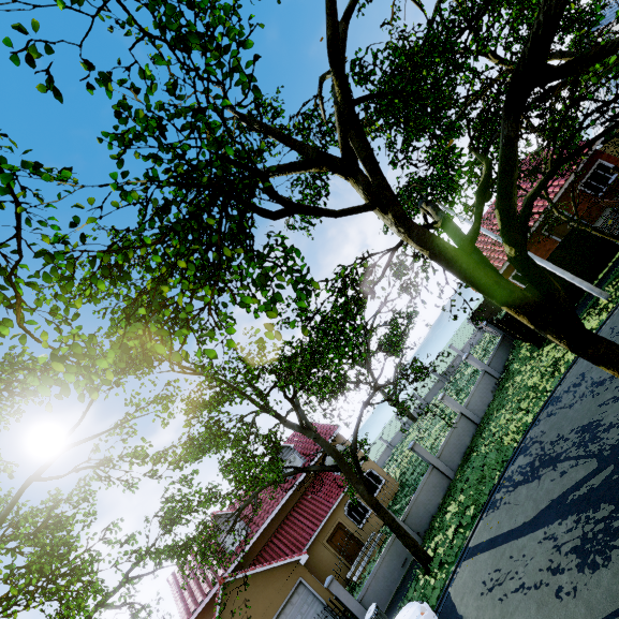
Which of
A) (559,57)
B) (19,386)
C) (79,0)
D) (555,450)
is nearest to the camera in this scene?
(79,0)

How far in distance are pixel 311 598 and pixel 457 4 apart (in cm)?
2962

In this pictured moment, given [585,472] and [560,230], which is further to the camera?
[560,230]

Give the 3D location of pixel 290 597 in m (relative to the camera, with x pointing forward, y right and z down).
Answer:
(17.00, -0.95, 14.46)

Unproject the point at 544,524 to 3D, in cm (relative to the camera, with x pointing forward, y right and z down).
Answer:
(873, 615, 560)

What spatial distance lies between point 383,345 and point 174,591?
871 inches

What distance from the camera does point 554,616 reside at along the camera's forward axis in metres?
6.66

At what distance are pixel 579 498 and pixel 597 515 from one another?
869 mm

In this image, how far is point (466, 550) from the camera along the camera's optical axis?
11470mm

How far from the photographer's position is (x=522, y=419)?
13.8 m

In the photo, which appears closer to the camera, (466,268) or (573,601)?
(466,268)

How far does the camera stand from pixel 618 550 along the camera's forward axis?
6.36 meters

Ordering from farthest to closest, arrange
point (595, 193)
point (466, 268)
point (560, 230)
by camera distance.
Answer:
point (560, 230), point (595, 193), point (466, 268)

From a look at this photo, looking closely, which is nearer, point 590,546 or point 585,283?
point 590,546

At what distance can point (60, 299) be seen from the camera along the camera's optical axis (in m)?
4.24

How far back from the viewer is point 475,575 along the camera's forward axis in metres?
9.97

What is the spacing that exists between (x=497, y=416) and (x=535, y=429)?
453 cm

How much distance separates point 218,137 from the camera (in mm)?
4312

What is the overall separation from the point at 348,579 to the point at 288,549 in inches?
160

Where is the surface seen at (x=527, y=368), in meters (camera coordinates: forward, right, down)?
(17.93, 11.59, 3.13)

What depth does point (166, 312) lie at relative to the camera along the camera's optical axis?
5748 mm

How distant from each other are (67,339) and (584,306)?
20404 mm

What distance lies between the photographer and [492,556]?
9833 millimetres
